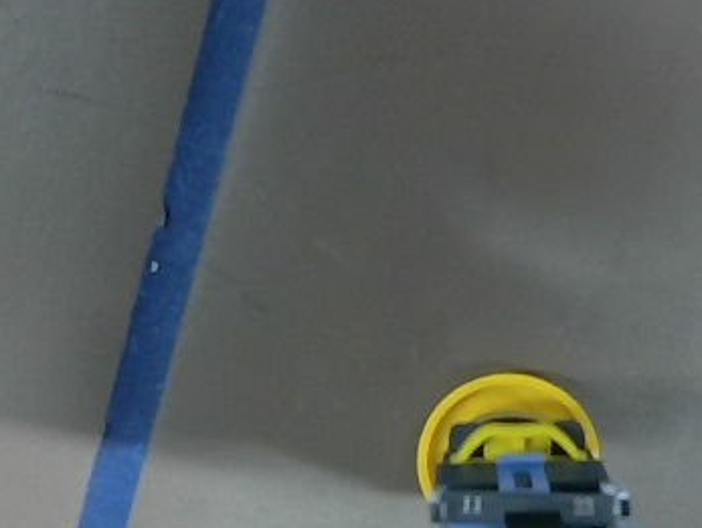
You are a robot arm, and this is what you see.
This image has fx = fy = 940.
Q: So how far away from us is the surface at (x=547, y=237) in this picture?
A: 19.5 centimetres.
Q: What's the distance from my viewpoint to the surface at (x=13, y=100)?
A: 19.2 centimetres.
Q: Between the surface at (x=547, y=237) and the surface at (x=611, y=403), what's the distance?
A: 4.0 centimetres.
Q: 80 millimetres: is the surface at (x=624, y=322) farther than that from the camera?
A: Yep.
